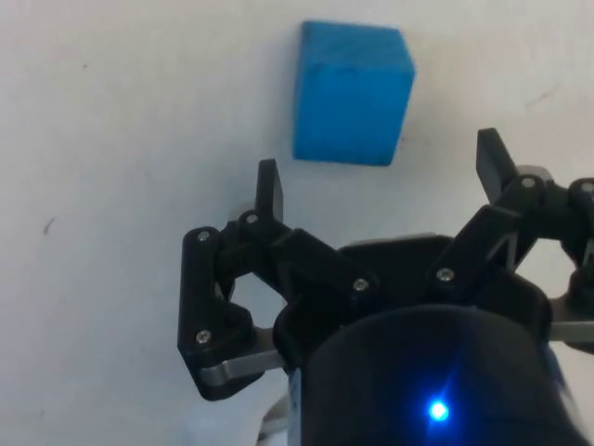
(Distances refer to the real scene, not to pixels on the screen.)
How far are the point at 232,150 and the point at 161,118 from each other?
0.042 m

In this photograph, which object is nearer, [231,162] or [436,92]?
[436,92]

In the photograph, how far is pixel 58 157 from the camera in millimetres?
326

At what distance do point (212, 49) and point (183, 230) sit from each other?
0.122 metres

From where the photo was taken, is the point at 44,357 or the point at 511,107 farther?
the point at 44,357

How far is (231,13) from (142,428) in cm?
38.0

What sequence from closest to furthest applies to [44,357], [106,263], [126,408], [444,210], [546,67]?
1. [546,67]
2. [444,210]
3. [106,263]
4. [44,357]
5. [126,408]

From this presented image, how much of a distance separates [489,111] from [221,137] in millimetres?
149

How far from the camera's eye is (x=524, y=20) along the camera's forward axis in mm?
280

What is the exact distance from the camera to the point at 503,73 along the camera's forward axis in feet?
0.977

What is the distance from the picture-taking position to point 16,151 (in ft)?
1.063

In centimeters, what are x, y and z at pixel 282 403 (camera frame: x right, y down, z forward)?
(-1.4, 14.6, 48.6)

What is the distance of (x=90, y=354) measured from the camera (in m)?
0.440

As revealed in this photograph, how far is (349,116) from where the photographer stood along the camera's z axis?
256 millimetres

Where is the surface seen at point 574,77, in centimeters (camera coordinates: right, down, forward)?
(14.5, -8.2, 29.9)

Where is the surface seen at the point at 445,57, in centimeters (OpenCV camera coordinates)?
(7.5, -9.0, 29.1)

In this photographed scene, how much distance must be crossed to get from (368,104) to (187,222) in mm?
155

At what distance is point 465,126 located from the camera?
31.7 centimetres

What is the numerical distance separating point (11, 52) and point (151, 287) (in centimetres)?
17.3

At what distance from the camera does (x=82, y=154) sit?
32.6 centimetres

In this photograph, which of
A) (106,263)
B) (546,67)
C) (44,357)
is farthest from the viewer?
(44,357)

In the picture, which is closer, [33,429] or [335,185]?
[335,185]

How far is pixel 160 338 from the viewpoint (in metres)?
0.430
